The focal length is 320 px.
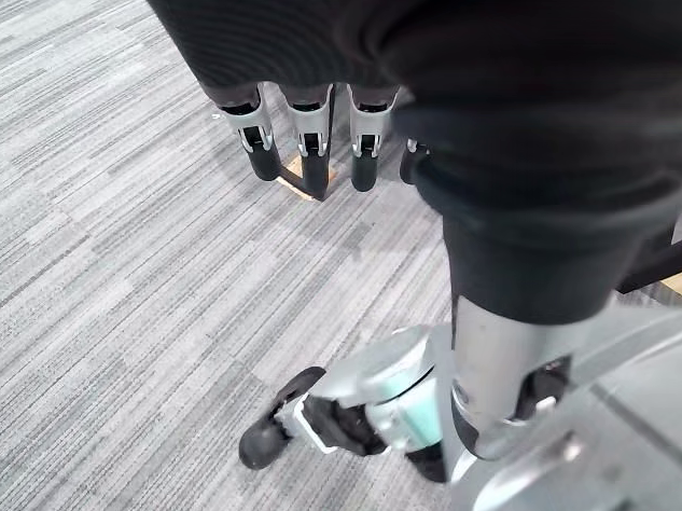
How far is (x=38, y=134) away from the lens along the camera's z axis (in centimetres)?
77.8

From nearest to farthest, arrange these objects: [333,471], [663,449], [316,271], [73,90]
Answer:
[663,449]
[333,471]
[316,271]
[73,90]

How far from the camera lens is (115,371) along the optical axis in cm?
56.7

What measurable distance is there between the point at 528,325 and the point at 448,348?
173 millimetres

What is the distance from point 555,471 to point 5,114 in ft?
3.922

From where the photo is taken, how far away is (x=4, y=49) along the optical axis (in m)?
0.902

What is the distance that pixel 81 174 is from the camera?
736 mm

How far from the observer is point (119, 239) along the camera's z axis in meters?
0.673

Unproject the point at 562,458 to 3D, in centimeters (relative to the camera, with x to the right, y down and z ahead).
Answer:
(11.4, 10.4, 16.2)

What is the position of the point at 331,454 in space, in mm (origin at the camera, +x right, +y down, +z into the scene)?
(-16, 329, 532)

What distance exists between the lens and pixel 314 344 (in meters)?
0.607

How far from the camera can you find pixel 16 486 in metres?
0.486

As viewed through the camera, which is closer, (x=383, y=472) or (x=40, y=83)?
(x=383, y=472)

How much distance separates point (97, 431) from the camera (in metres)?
0.527

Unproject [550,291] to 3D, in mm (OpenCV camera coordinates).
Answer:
(55, 10, 85)

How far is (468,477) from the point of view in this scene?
17.9cm

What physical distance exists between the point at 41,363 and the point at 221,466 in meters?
0.359

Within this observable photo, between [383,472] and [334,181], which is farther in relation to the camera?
[334,181]

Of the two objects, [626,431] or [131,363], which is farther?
[131,363]

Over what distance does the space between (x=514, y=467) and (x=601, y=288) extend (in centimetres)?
12.9

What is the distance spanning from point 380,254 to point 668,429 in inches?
22.12

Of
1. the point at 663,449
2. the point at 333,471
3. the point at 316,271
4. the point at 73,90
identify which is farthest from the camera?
the point at 73,90

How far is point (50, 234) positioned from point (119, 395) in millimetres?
365
